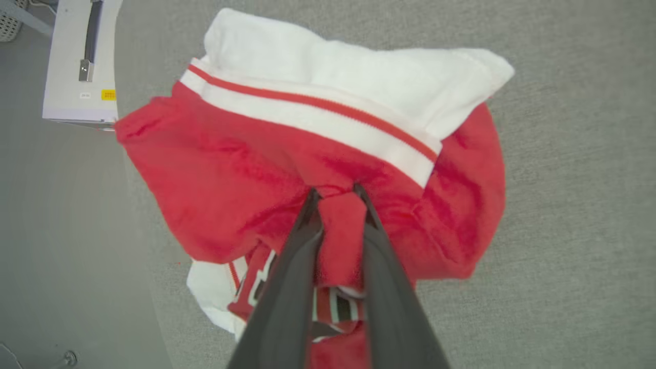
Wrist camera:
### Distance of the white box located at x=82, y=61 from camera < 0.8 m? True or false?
True.

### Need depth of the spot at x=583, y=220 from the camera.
The depth is 0.139 m.

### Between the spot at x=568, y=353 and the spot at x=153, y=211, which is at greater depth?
The spot at x=153, y=211 is the more distant one.

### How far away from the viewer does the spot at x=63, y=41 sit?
It's about 0.468 m away.

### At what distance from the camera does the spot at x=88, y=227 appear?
Approximately 0.658 m.

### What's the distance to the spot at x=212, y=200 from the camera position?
Looks like 0.132 m.

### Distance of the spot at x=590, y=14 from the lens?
The spot at x=590, y=14 sits about 0.136 m away.

